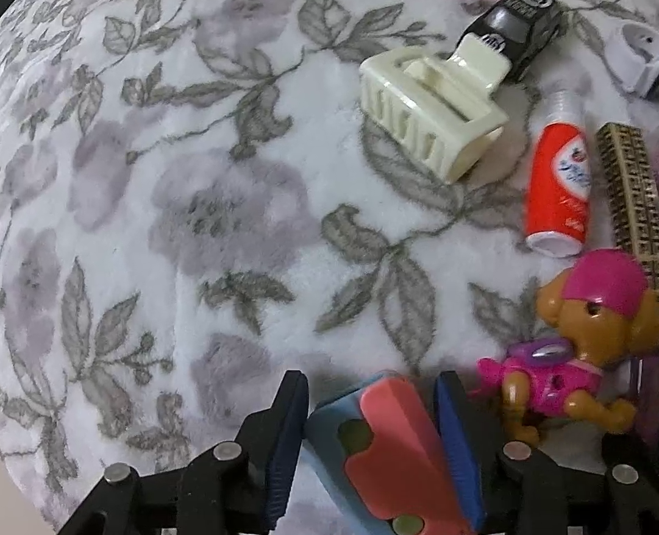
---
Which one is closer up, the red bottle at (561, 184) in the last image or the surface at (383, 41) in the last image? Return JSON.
{"result": "red bottle at (561, 184) in the last image"}

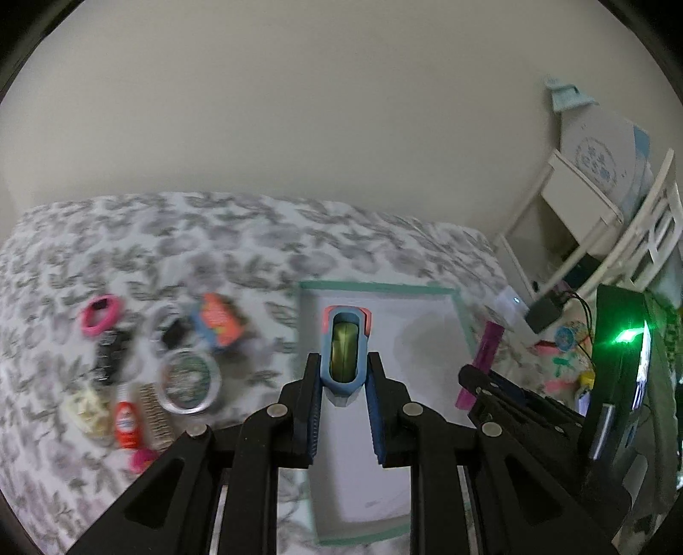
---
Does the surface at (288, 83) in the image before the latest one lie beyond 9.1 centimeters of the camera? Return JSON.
{"result": true}

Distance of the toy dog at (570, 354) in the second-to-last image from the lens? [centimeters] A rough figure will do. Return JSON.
{"result_cm": 10}

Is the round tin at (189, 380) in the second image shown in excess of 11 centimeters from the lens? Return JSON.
{"result": true}

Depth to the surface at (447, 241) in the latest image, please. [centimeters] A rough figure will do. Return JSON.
{"result_cm": 49}

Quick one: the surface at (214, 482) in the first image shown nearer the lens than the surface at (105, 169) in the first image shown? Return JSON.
{"result": true}

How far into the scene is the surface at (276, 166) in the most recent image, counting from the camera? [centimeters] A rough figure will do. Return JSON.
{"result_cm": 43}

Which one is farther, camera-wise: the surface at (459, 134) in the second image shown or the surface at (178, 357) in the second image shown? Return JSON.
{"result": "surface at (459, 134) in the second image shown"}

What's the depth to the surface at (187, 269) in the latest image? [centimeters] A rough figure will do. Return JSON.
{"result_cm": 32}

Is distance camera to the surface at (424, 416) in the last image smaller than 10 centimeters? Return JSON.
{"result": true}

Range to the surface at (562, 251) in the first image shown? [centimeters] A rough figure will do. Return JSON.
{"result_cm": 12}

